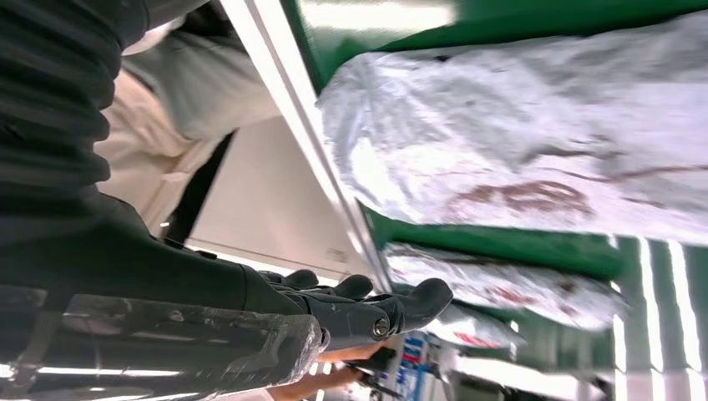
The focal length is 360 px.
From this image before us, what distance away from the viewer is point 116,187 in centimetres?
80.4

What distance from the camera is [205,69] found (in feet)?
2.631

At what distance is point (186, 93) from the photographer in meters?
0.824

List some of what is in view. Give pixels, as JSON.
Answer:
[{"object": "white parcel", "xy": [533, 142]}]

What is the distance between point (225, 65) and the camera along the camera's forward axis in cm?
80.0
